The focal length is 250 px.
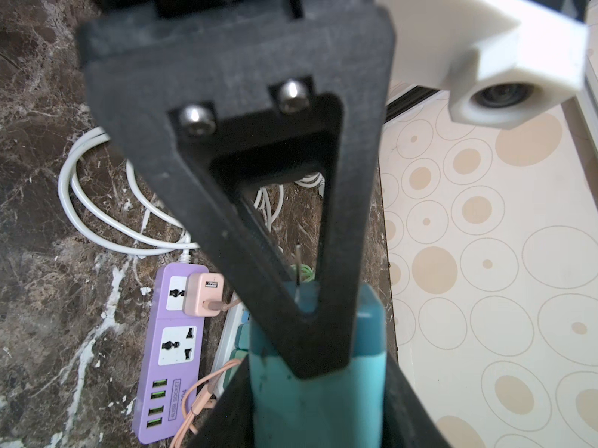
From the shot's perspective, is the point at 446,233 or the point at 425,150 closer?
the point at 446,233

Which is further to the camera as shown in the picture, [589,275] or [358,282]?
[589,275]

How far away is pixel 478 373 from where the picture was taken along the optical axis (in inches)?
18.99

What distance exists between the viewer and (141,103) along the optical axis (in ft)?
0.171

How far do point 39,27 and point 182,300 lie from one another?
31.3cm

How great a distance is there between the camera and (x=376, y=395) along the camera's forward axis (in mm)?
73

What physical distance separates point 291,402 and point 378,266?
564mm

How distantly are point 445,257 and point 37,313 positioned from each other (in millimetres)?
659

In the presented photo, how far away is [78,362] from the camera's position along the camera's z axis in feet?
0.831

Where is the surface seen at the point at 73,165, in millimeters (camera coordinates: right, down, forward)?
(-229, -56, 276)

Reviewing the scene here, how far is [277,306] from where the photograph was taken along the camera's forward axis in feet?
0.206

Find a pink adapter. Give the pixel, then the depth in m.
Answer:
(205, 292), 0.261 m

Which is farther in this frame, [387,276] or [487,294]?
[387,276]

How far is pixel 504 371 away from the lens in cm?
45.2

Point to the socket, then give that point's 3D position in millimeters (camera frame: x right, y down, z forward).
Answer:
[176,345], at (-128, 121, 279)

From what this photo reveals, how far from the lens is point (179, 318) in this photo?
0.935 ft

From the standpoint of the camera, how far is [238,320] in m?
0.326

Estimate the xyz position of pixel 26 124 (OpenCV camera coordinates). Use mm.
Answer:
(-265, -91, 267)

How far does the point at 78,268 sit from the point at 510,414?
69.1 centimetres
